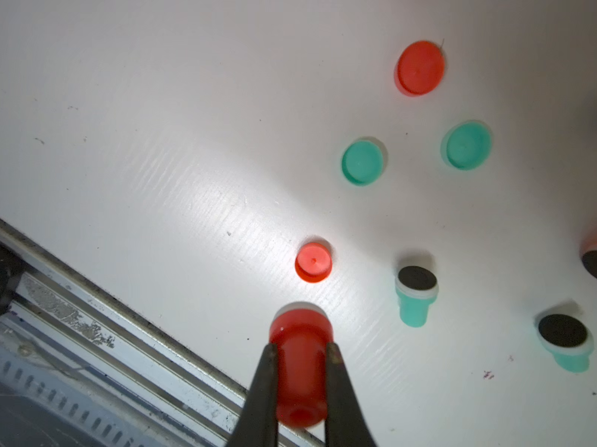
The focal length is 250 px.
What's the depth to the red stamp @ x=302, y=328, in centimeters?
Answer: Its depth is about 9.1 centimeters.
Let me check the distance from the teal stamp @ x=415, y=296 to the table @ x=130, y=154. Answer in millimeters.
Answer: Roughly 208 millimeters.
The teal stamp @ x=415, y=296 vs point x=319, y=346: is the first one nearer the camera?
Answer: no
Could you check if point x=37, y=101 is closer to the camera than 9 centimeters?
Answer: no
